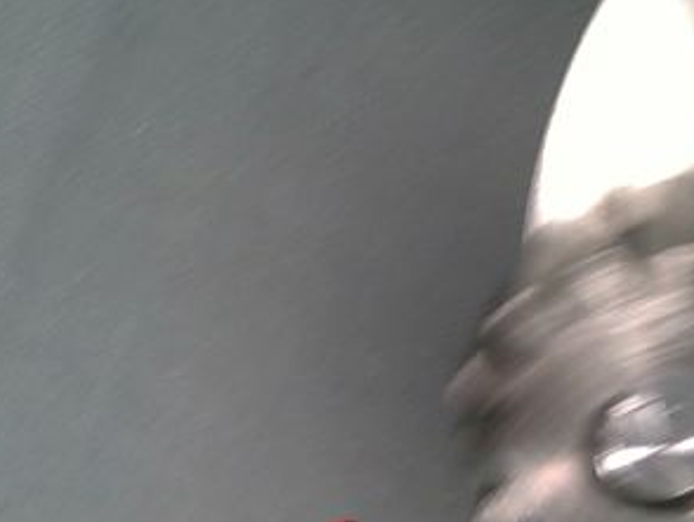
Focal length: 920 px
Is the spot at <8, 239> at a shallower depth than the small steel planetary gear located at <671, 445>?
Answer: no
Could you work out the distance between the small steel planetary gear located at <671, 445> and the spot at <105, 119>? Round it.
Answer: Somewhere around 8 cm.
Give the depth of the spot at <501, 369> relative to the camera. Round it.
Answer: It's 10 cm away.
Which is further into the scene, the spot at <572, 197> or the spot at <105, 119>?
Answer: The spot at <105, 119> is more distant.
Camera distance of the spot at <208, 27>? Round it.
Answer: 12 cm from the camera.
